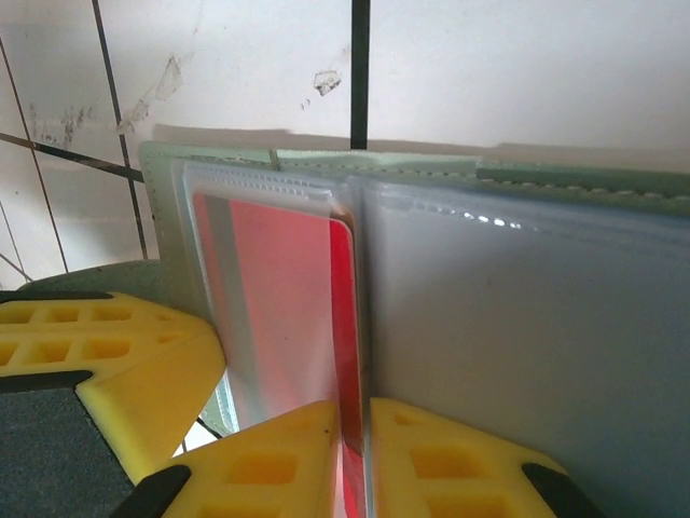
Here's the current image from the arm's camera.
[INFO] the spot at pixel column 401, row 207 depth: 0.074 m
[INFO] the spot at pixel column 382, row 371 depth from viewpoint: 0.089 m
[INFO] depth at the spot at pixel column 101, row 53: 0.132 m
[INFO] true distance the spot at pixel column 461, row 86 to the spot at pixel column 382, row 371: 0.056 m
[INFO] the spot at pixel column 272, row 227 z distance from camera: 0.096 m
[INFO] depth to the spot at pixel column 191, row 144: 0.116 m
[INFO] range the spot at pixel column 401, row 207 to the spot at pixel column 272, row 227: 0.035 m
[INFO] the spot at pixel column 461, row 86 z distance from camera: 0.065 m
